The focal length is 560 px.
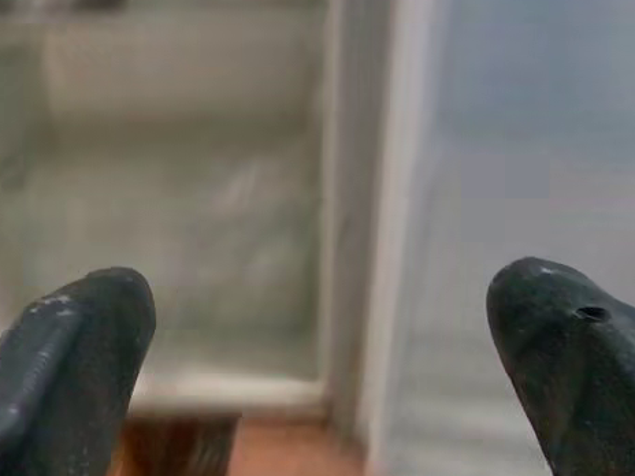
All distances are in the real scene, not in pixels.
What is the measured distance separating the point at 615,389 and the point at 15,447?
0.07 meters

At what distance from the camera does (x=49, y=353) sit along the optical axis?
6.3 cm

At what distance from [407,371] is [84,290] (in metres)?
0.38

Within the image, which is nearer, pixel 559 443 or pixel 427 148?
pixel 559 443

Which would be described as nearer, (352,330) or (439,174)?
(439,174)

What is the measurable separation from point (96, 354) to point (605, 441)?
6.6 cm

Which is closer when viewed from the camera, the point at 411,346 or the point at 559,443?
the point at 559,443

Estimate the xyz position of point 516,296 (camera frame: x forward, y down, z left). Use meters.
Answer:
(0.094, 0.010, -0.033)

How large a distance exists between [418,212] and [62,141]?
57.5cm

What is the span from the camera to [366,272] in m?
0.48

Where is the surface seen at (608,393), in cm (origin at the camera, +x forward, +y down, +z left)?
(7.0, 1.9, -3.6)

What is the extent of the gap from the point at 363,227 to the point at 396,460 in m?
0.20

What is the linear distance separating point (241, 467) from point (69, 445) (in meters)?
0.61

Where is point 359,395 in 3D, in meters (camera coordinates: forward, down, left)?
(0.546, 0.156, -0.040)

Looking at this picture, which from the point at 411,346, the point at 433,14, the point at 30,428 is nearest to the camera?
the point at 30,428

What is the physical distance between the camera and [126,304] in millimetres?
82

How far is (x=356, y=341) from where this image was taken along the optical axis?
530 millimetres

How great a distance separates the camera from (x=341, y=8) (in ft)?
1.22

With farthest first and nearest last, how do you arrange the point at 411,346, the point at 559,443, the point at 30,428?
the point at 411,346 → the point at 559,443 → the point at 30,428

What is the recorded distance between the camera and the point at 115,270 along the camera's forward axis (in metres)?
0.09

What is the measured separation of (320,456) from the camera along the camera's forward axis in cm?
64.0

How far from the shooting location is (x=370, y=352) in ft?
1.45

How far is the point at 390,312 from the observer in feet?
1.30
